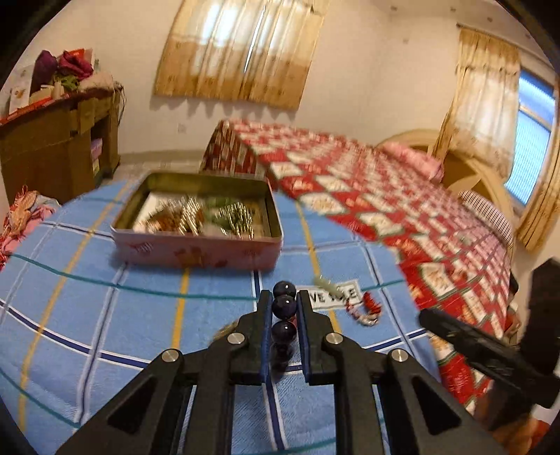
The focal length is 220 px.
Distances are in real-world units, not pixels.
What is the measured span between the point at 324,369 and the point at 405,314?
0.216 meters

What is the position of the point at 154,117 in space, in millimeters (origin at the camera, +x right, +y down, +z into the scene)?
(-1193, -1157, 1503)

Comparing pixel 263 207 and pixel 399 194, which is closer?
pixel 263 207

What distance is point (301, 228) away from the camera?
1.070 feet

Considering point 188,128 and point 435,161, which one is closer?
point 435,161

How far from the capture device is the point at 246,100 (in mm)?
1798

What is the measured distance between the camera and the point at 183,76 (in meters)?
1.331

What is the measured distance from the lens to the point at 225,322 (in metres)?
0.188

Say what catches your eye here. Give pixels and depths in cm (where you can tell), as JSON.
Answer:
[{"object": "blue cloth", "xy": [88, 298]}, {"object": "dark beads", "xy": [284, 306], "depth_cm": 11.4}]

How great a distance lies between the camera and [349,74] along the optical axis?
191.9 cm

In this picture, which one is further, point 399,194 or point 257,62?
point 257,62

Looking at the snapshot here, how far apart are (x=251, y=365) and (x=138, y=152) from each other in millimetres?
2302

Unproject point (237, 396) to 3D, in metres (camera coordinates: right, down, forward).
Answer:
(-0.035, 0.121, 0.134)

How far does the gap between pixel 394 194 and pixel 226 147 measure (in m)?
0.825

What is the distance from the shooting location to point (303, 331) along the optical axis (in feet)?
0.275

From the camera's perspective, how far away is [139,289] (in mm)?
184

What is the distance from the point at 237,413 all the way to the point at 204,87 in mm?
2151

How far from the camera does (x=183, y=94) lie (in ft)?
4.758
